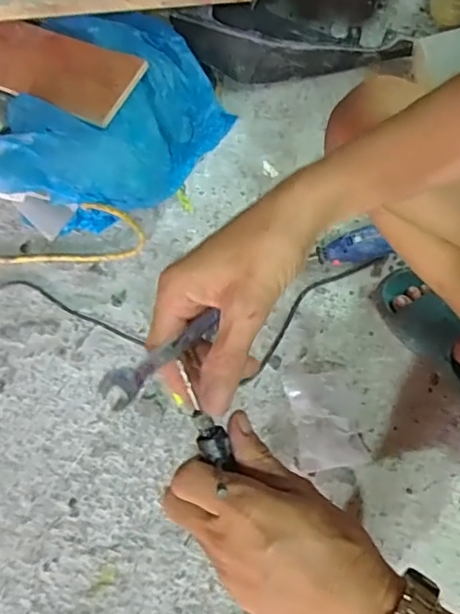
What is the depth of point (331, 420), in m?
0.714
